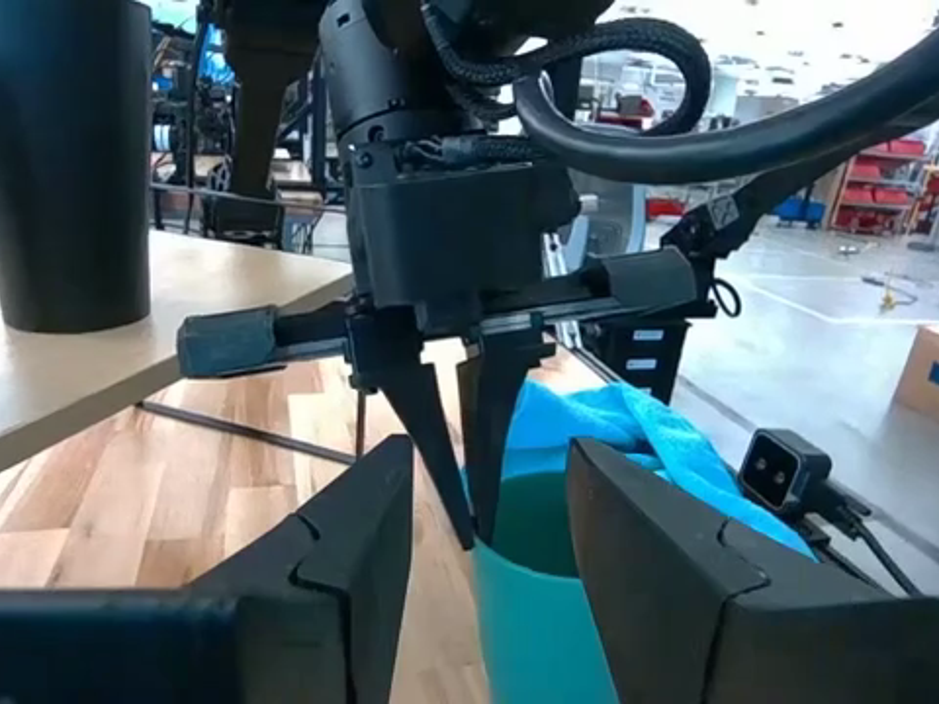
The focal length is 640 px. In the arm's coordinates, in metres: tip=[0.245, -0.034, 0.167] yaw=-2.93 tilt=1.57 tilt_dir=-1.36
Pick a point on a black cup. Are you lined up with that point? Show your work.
Black cup: pixel (44, 159)
Spot straight below the gripper: (472, 700)
Error right in the picture ≈ -0.159 m
Error up in the picture ≈ 0.146 m
Picture right, in the arm's axes = (cos(yaw), sin(yaw)) = (cos(-2.93), sin(-2.93)) = (-0.978, -0.210)
Picture up, in the arm's axes = (-sin(yaw), cos(yaw)) = (0.210, -0.978)
Move = error right × picture right + error up × picture up = -0.159 × (-0.978, -0.210) + 0.146 × (0.210, -0.978) = (0.186, -0.109) m
Target = tip + move = (0.245, -0.034) + (0.186, -0.109) = (0.431, -0.143) m
Length of the move = √(0.186² + (-0.109)²) = 0.216 m
Lined up (within 0.02 m)? 0.216 ≥ 0.02, so no
